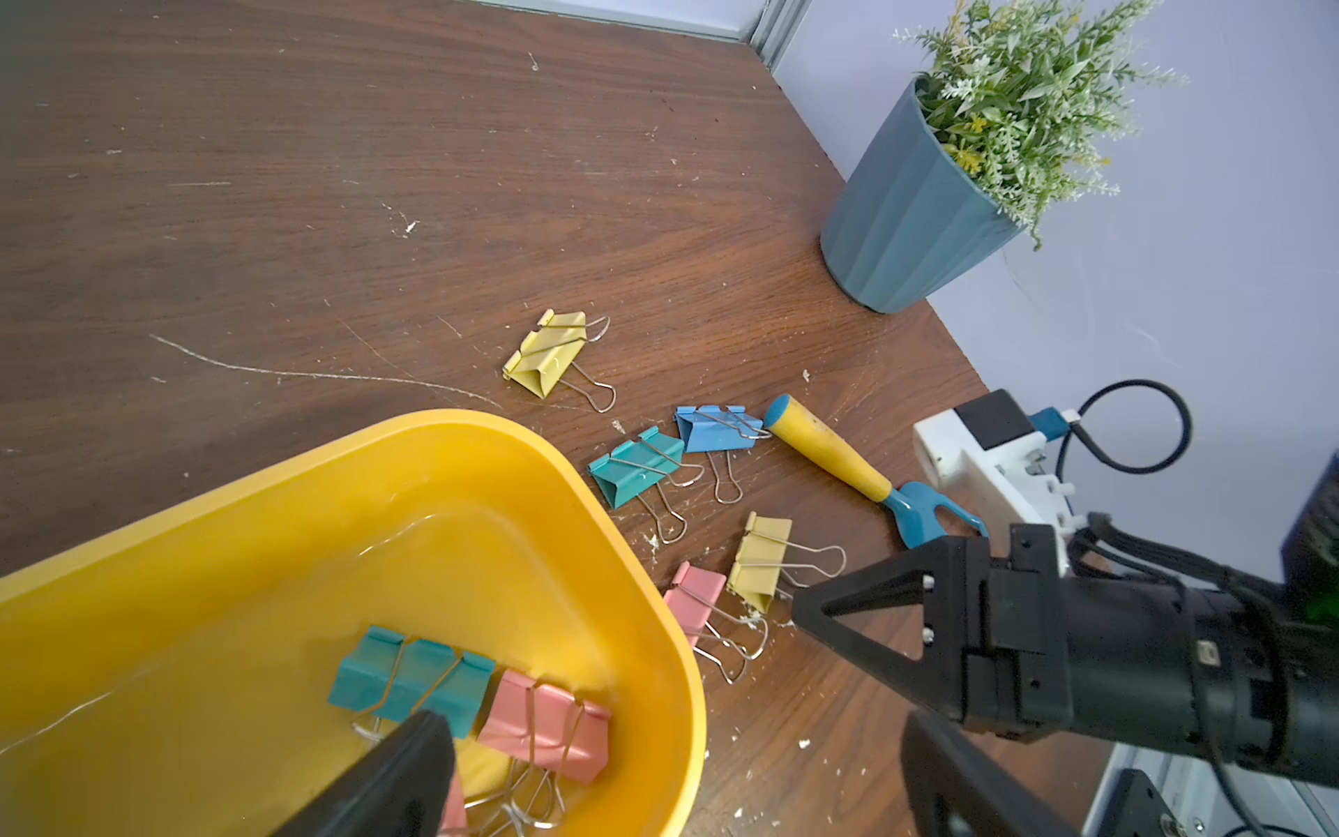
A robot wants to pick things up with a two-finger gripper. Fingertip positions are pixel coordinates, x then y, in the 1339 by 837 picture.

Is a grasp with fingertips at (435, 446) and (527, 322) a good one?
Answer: No

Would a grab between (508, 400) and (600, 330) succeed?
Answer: Yes

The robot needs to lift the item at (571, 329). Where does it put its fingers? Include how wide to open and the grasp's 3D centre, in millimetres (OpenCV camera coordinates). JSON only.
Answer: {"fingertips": [[518, 418], [590, 309]], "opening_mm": 88, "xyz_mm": [-66, -50, 274]}

